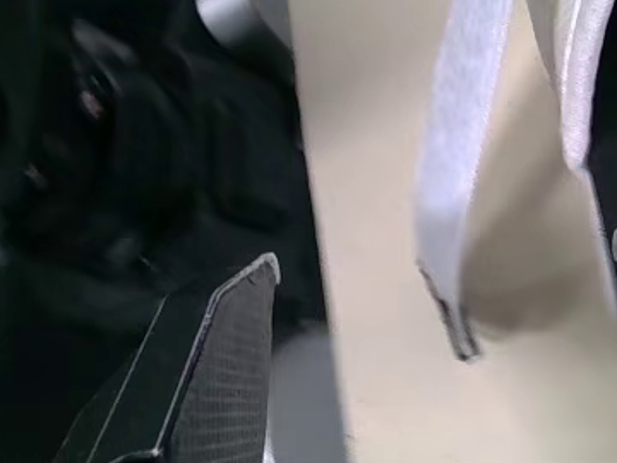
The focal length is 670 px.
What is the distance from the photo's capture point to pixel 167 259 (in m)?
0.277

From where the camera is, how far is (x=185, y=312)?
80 millimetres

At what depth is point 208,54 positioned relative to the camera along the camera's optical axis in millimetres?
354

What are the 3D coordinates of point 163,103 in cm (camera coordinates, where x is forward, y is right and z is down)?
(28.7, -5.9, -5.3)

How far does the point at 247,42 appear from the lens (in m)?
0.373

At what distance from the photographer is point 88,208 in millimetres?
248

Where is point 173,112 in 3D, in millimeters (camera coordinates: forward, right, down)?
(293, -56, -51)

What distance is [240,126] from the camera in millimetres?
330

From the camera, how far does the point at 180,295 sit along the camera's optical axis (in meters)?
0.084

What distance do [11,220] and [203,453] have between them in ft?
0.563

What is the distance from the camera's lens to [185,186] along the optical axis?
28.8 centimetres

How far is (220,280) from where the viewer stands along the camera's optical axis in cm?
8.8

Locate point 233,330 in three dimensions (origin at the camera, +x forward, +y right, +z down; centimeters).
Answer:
(8.5, -0.9, 1.2)
